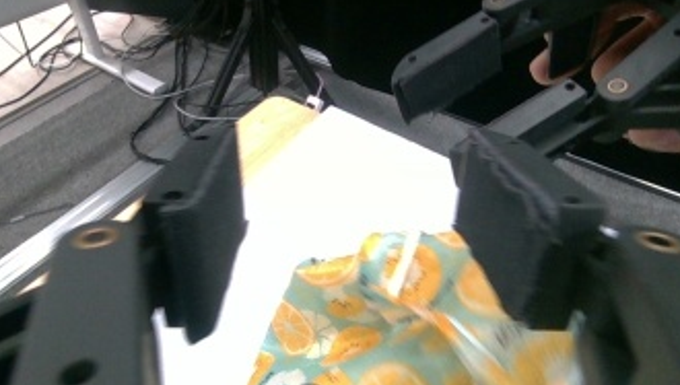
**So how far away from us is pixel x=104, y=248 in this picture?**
~7.2 centimeters.

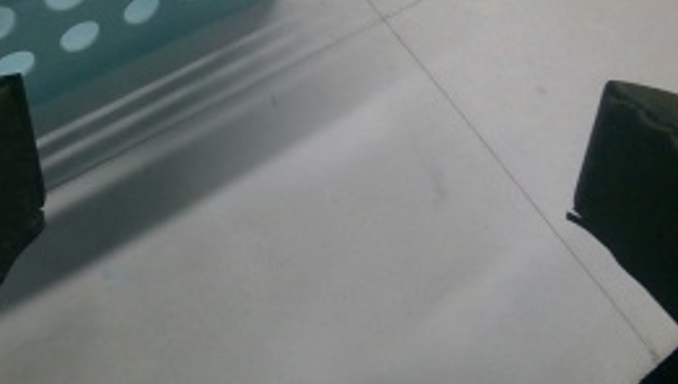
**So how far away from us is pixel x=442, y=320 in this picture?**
~13.5 centimeters.

